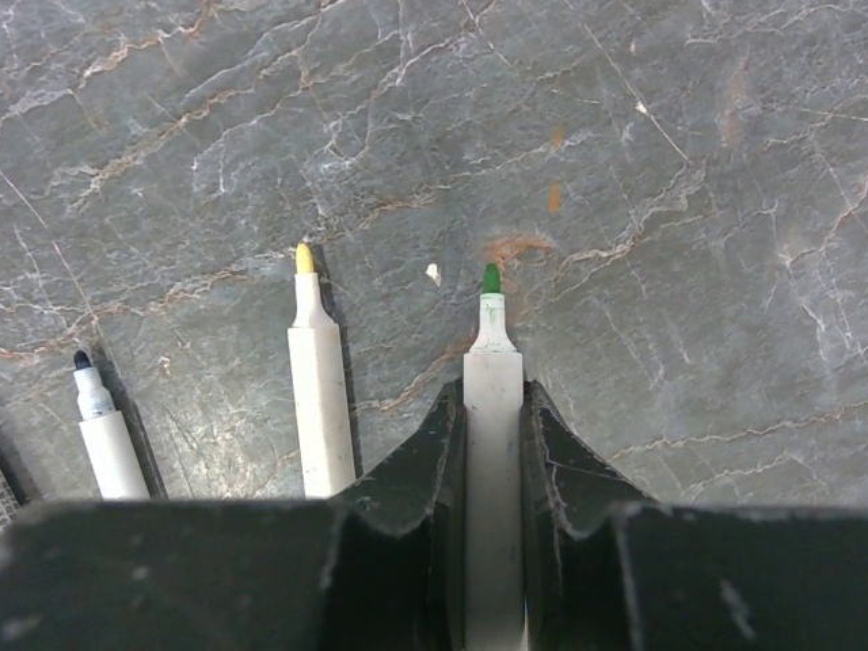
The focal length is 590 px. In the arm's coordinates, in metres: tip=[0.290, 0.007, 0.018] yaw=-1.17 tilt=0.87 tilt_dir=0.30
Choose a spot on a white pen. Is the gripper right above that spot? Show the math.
White pen: at (109, 444)
Going straight down, the gripper lands at: (492, 388)
Error right in the picture: about -0.095 m
Error up in the picture: about -0.011 m
Picture right, in the arm's axes = (cos(yaw), sin(yaw)) = (cos(-1.17), sin(-1.17)) = (0.390, -0.921)
Picture up, in the arm's axes = (-sin(yaw), cos(yaw)) = (0.921, 0.390)
Move = error right * picture right + error up * picture up = -0.095 * (0.390, -0.921) + (-0.011) * (0.921, 0.390) = (-0.047, 0.083) m
Goal = tip + move = (0.290, 0.007) + (-0.047, 0.083) = (0.243, 0.090) m
Length of the move = sqrt((-0.047)^2 + 0.083^2) = 0.095 m
Lined up (within 0.02 m)? 0.095 >= 0.02, so no
